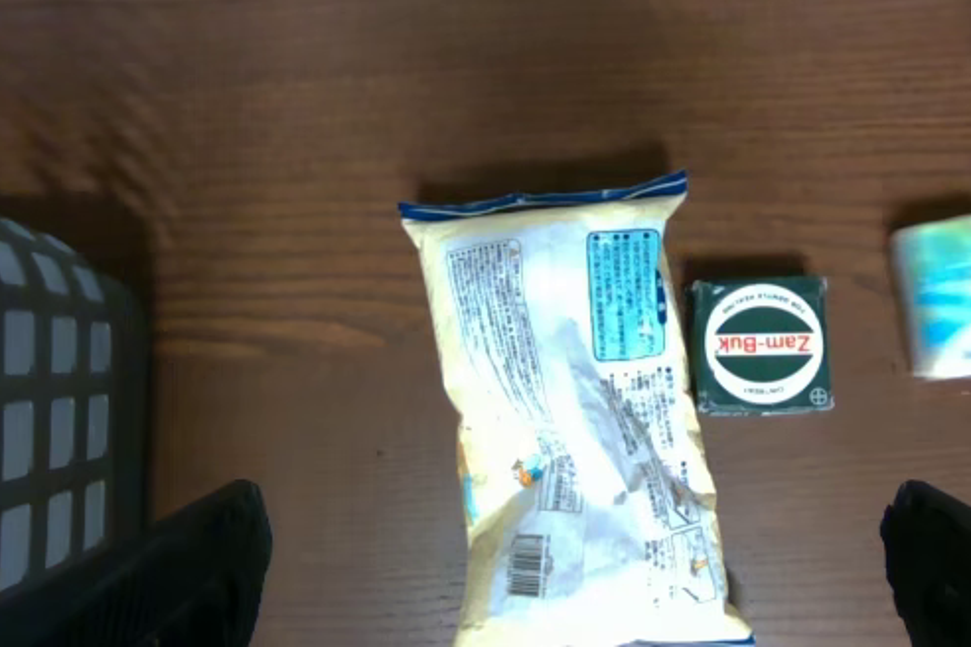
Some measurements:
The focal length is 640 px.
Is the horizontal gap from the green Zam-Buk box at (760, 334) to the left edge bigger than half the image width?
yes
In a 1x2 grid whose cells are indexed by decreasing x, which cell contains the grey basket at (42, 344), column 1 or column 0?
column 1
